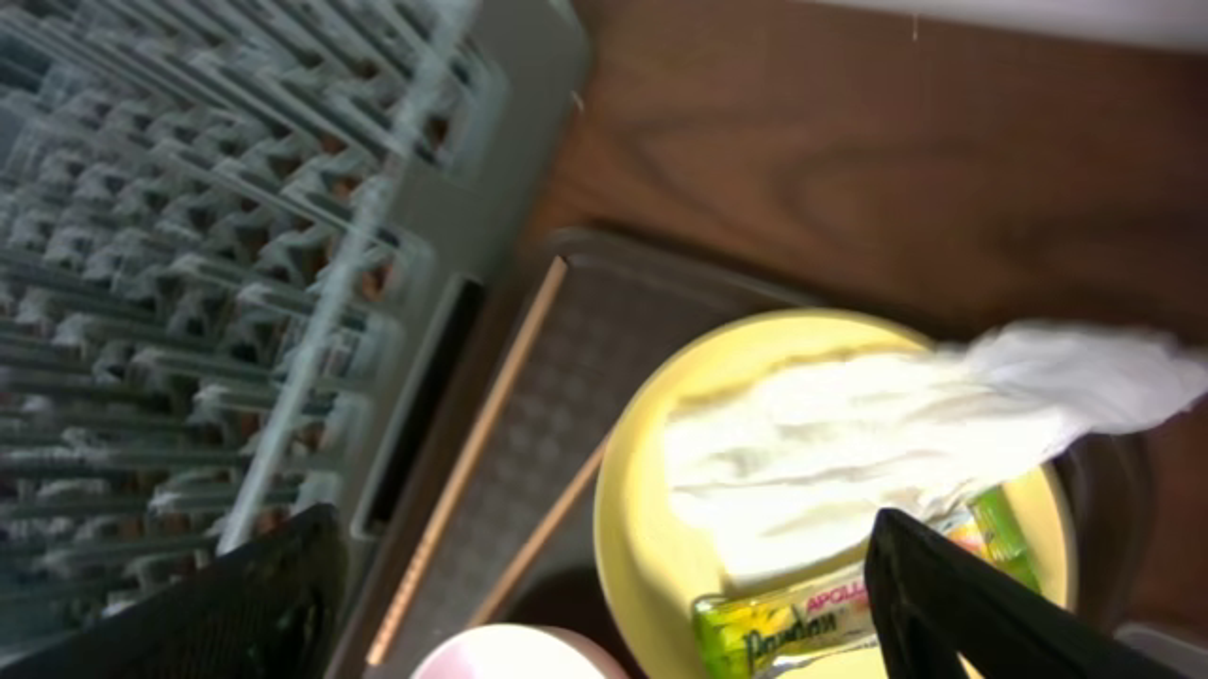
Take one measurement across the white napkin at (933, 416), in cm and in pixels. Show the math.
Real size ≈ 21.4 cm
Edge pixels: (675, 510), (1163, 334)
Size in the image = √((1163 - 675)² + (510 - 334)²) = 519 px
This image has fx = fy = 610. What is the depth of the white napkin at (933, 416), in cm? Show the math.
Depth = focal length × real size / size in the image = 610 × 21.4 / 519 = 25.2 cm
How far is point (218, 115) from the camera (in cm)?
43.6
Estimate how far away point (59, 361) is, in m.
0.44
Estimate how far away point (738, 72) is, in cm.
33.3
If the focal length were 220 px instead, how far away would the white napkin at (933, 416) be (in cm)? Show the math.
Depth = focal length × real size / size in the image = 220 × 21.4 / 519 = 9.1 cm
